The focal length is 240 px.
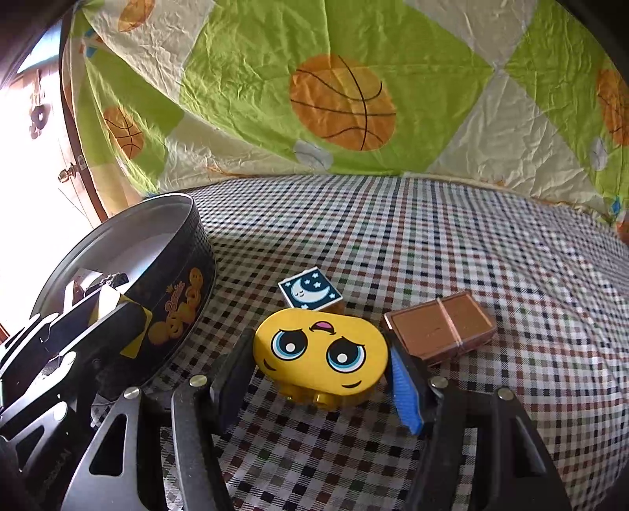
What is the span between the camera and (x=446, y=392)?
67mm

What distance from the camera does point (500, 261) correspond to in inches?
7.55

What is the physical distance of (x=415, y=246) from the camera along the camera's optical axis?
0.228 metres

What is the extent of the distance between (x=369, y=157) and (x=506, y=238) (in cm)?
23.7

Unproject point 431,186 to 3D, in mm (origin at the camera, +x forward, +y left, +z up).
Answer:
(328, -176, 131)

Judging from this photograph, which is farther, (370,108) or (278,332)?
(370,108)

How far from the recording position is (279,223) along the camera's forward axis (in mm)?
295

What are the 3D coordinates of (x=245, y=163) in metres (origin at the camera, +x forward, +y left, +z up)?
(0.418, 0.139, 0.207)

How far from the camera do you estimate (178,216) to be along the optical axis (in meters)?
0.278

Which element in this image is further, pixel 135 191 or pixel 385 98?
pixel 135 191

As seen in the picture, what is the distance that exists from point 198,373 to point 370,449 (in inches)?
4.97

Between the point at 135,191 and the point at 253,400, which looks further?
the point at 135,191

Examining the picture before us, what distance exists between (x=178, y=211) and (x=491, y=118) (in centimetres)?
45.9

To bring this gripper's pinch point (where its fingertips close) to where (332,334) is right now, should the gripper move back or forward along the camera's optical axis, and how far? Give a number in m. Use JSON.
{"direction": "back", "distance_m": 0.022}

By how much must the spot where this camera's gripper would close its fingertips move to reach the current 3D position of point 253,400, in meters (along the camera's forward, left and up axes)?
(0.004, 0.041, -0.046)

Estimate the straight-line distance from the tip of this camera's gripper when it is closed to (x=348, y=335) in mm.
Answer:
28

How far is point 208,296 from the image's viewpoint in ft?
0.669

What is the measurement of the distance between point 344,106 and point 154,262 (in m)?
0.315

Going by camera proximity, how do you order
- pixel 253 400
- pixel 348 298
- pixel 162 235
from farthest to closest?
pixel 162 235 → pixel 348 298 → pixel 253 400

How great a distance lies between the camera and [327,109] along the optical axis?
29.7 cm

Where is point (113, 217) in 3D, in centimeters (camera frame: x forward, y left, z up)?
(25.8, 30.5, 7.9)

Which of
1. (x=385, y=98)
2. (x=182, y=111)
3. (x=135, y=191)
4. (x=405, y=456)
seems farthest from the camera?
(x=135, y=191)

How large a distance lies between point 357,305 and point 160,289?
14.7 centimetres

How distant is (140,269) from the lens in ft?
0.814

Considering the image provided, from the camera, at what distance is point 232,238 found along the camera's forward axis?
283mm

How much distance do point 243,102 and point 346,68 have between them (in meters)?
0.175

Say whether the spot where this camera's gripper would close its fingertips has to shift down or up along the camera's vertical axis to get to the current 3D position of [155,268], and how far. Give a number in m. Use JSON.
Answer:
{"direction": "up", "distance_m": 0.038}
